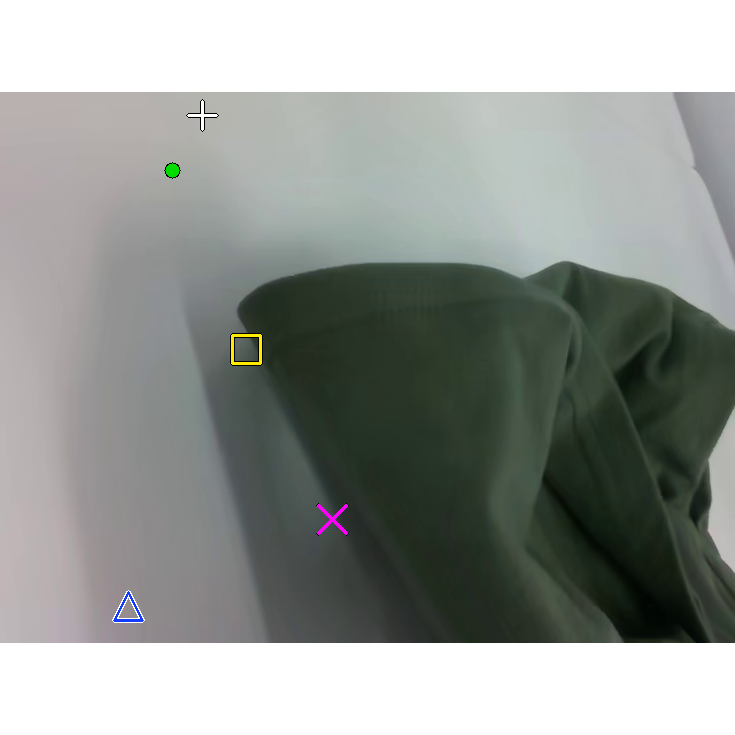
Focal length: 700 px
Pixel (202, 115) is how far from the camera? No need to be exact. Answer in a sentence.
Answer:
Pixel (202, 115) sits 23 cm from the camera.
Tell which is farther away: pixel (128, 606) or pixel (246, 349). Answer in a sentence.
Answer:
Checking pixel (128, 606) against pixel (246, 349), the farther from the camera turns out to be pixel (246, 349).
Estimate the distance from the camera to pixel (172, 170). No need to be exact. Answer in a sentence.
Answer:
The image puts pixel (172, 170) at a depth of 22 cm.
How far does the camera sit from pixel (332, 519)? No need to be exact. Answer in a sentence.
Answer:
The camera sees pixel (332, 519) at a depth of 22 cm.
